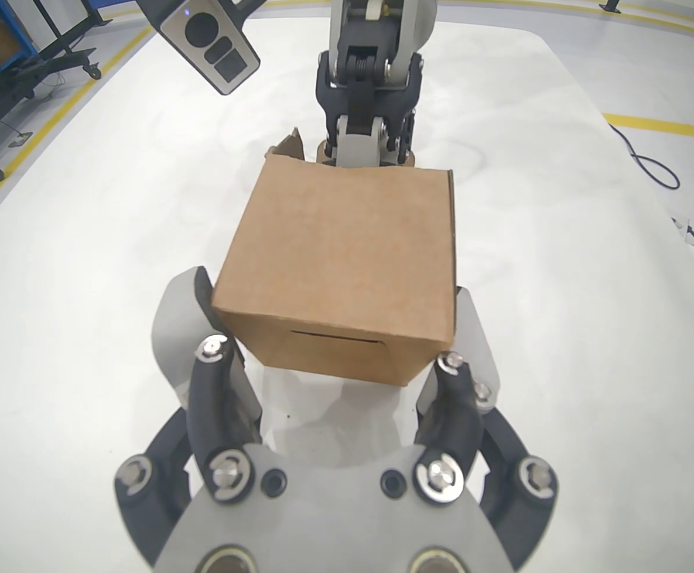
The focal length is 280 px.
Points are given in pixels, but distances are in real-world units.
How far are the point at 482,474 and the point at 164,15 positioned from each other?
26.4 centimetres

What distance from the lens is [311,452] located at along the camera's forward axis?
0.137 metres

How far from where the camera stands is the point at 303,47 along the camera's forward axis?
0.358 metres

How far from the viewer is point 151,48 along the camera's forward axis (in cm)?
37.2

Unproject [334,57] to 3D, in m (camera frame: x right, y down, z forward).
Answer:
(-0.006, -0.103, 0.121)

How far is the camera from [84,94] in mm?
1571

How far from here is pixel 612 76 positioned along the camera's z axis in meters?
1.448

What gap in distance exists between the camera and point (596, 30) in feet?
5.731

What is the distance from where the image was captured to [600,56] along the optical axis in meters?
1.561

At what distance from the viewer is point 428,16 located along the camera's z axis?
13.5cm

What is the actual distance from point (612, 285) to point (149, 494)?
264 millimetres

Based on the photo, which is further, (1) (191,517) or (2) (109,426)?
(2) (109,426)

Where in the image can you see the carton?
(343, 270)

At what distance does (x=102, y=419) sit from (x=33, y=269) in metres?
0.143

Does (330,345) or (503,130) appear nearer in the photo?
(330,345)

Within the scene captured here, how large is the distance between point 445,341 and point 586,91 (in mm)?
2049

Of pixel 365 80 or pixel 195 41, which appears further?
pixel 195 41

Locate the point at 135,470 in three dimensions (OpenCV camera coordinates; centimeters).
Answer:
(-5.4, 4.7, 6.7)
